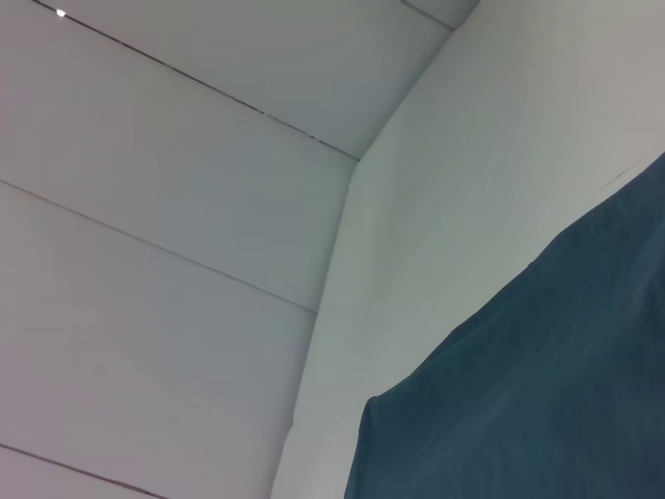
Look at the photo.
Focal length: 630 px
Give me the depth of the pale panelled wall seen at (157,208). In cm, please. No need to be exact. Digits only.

112

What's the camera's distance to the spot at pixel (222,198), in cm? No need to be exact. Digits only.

119

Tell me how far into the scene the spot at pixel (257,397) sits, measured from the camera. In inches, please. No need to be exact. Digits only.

41

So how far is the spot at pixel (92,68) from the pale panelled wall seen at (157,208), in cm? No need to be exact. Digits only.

31

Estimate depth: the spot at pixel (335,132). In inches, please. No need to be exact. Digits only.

52

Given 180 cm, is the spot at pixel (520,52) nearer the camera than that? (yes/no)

Yes

